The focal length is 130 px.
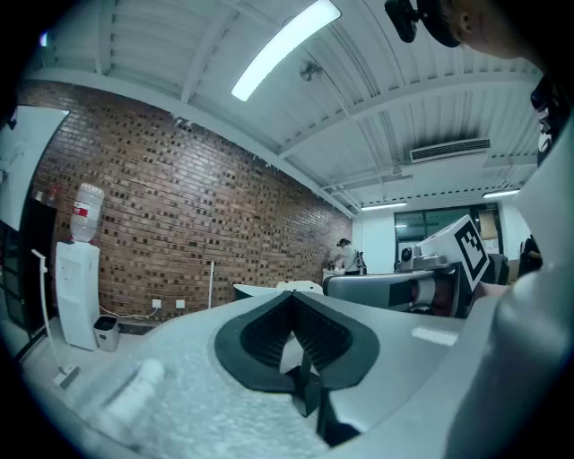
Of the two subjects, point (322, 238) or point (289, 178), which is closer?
point (289, 178)

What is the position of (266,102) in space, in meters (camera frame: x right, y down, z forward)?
(-0.297, -1.630, 1.424)

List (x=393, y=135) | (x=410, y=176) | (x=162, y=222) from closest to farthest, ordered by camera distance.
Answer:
(x=162, y=222), (x=393, y=135), (x=410, y=176)

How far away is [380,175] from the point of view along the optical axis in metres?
2.174

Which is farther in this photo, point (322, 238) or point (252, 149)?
point (322, 238)

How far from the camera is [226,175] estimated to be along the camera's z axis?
5.114 ft

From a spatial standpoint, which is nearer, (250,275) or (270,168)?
(250,275)

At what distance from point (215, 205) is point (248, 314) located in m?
1.642

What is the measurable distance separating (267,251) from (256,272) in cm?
33.4

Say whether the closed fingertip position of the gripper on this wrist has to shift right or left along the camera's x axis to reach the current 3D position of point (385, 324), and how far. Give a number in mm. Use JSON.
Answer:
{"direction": "right", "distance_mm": 38}

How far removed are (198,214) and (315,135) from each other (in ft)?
6.010

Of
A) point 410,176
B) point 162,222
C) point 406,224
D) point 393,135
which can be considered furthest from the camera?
point 406,224

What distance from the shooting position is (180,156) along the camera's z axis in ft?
3.811

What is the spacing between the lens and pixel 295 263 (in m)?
2.335

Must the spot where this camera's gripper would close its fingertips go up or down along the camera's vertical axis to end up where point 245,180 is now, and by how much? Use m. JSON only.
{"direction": "up", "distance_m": 0.658}

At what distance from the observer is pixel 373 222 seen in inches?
159.92

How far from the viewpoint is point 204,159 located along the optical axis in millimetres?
1353

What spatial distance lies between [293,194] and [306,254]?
1146mm

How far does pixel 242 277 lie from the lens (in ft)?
5.347

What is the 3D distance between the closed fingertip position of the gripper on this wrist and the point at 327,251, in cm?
323.2

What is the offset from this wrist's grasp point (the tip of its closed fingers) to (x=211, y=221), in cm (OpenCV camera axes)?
(-89.0, -8.8, 129.9)

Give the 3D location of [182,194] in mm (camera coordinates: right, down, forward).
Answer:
(-1123, -326, 1194)

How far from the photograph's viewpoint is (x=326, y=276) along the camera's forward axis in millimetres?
2865

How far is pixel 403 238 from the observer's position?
11.266 ft

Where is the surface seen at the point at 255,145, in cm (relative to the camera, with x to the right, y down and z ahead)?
(-52.5, -122.6, 188.4)

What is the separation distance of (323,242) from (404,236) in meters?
2.786

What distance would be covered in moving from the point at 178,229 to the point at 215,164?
0.872 meters
